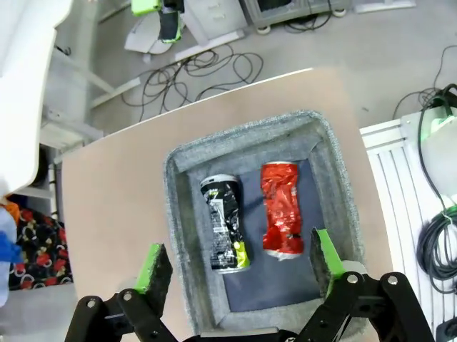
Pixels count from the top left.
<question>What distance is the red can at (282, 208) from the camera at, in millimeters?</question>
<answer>326 millimeters</answer>
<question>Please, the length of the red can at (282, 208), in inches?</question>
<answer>4.7 inches</answer>
